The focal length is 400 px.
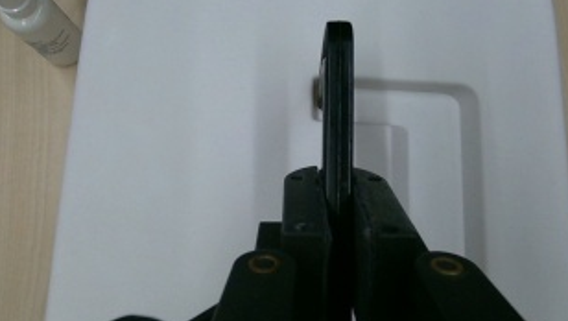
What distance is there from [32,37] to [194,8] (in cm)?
15.8

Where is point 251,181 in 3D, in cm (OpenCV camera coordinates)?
(-1.1, 0.7, 13.4)

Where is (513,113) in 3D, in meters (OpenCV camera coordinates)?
(0.083, -0.017, 0.143)

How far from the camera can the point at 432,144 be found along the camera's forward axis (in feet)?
0.467

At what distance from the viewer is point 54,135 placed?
278 millimetres

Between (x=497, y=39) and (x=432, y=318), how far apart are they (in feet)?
0.414

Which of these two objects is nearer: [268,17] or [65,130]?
[268,17]

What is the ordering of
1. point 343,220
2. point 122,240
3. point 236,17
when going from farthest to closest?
point 236,17
point 122,240
point 343,220

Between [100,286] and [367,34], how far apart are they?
0.125 metres

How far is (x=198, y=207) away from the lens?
5.12 inches

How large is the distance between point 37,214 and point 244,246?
207 mm

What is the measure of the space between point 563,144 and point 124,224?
0.506 ft

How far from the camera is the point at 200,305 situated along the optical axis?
124 millimetres

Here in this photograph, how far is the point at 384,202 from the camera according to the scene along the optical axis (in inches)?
3.45

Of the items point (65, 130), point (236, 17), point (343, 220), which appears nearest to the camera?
point (343, 220)

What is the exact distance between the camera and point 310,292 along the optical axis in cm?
7.6

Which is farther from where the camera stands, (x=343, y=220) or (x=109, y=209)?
(x=109, y=209)

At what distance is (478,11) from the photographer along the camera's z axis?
0.151 metres

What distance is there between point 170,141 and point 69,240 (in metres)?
0.045

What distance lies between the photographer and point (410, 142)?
14.2 cm

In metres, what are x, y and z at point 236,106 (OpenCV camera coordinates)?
(-0.016, -0.019, 0.139)

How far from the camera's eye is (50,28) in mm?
248
